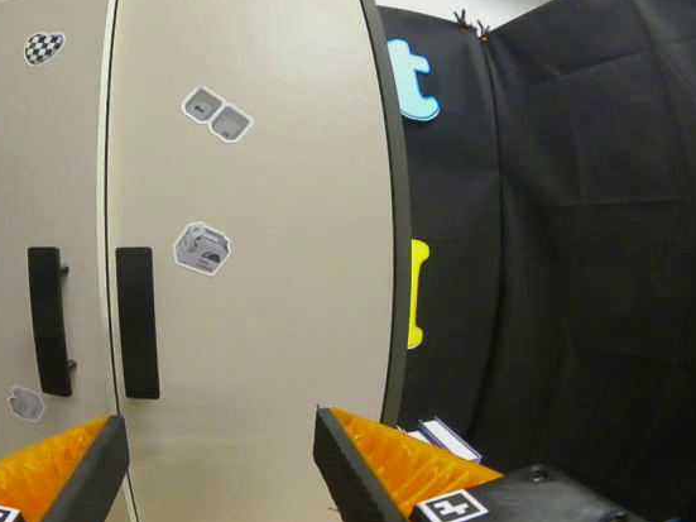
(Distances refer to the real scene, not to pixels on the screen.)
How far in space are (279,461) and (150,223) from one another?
10.88 inches

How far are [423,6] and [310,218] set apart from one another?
1.158 m

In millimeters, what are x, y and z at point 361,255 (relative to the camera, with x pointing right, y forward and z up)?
(12, 346, 5)

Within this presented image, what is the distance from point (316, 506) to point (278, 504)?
4.1 centimetres

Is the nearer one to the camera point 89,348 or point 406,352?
point 89,348

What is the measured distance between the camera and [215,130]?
11.85 inches

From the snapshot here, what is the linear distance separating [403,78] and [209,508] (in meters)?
1.087

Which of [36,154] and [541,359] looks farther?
[541,359]

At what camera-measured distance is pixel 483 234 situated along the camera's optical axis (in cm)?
104.5

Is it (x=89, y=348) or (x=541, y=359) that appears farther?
(x=541, y=359)

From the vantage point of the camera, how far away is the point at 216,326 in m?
0.311

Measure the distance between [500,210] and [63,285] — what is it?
104.1cm

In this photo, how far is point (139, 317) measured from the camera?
267mm

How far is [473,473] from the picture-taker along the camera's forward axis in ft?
0.315

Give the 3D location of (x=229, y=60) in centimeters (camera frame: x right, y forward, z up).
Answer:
(-9.1, 30.2, 19.9)

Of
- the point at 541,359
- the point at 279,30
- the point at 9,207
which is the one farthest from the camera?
the point at 541,359

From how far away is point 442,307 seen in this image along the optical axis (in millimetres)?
1028

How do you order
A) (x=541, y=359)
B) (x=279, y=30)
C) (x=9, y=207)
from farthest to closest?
(x=541, y=359) → (x=279, y=30) → (x=9, y=207)

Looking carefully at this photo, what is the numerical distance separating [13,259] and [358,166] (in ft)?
1.044

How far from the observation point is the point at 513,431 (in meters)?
0.988

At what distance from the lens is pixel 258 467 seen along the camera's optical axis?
334 millimetres

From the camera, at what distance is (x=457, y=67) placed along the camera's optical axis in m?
1.031

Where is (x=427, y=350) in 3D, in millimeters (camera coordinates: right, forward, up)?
(219, 1028, -260)
